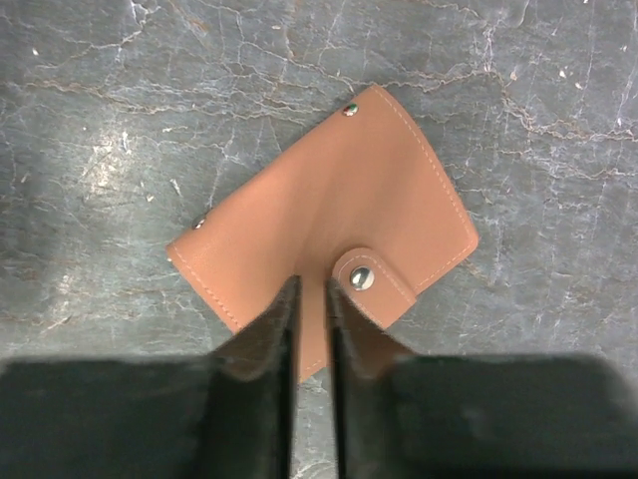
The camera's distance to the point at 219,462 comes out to 43 mm.
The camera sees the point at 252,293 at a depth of 151 mm.
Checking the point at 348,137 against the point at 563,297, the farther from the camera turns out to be the point at 563,297.
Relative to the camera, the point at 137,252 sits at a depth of 156 mm.
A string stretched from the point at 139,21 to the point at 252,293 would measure 109 mm.
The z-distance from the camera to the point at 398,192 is 153 mm.
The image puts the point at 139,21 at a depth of 143 mm.
